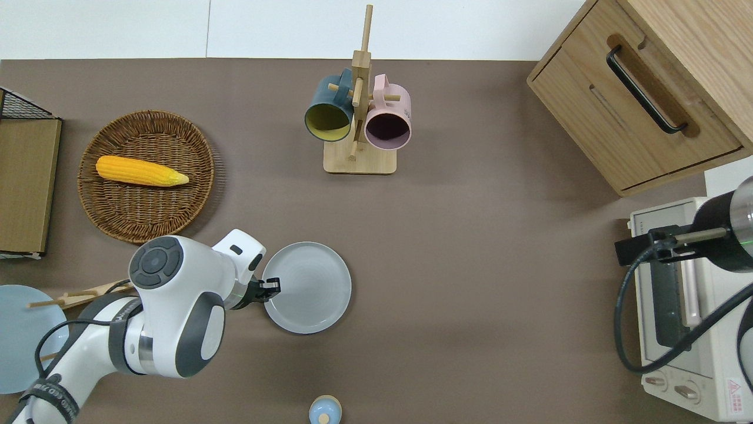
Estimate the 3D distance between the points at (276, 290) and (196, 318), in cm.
23.6
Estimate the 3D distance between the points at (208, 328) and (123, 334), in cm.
9.9
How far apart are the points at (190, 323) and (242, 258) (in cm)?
14.9
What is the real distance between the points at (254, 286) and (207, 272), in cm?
16.4
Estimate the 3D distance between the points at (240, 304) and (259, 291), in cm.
5.2
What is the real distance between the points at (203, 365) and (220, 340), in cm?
3.7
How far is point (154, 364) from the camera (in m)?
0.498
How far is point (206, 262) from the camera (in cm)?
54.1
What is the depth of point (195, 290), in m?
0.522
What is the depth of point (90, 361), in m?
0.503
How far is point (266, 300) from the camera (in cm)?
81.9
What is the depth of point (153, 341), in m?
0.494
